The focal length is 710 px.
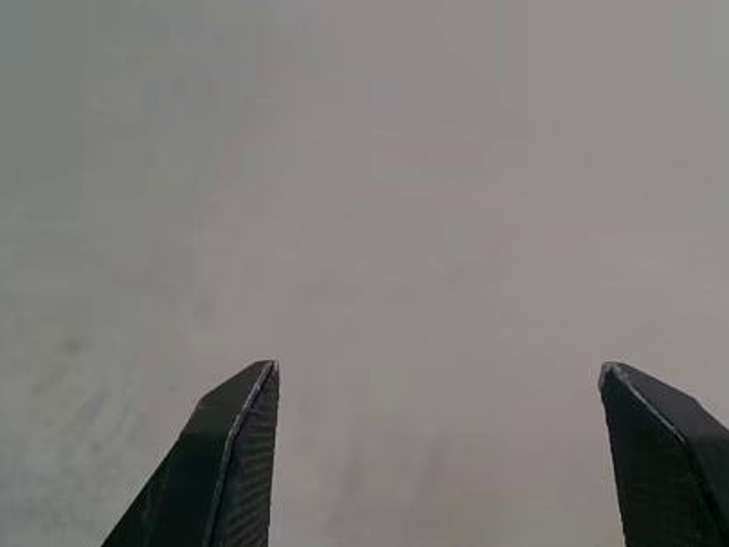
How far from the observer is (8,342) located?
0.682 feet

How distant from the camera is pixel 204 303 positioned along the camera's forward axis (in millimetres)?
216

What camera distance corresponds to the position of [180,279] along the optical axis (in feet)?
0.729

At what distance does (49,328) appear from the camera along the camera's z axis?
211 millimetres

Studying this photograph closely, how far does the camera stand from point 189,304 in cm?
21.5

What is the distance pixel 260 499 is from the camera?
86 mm

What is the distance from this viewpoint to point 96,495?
6.99 inches
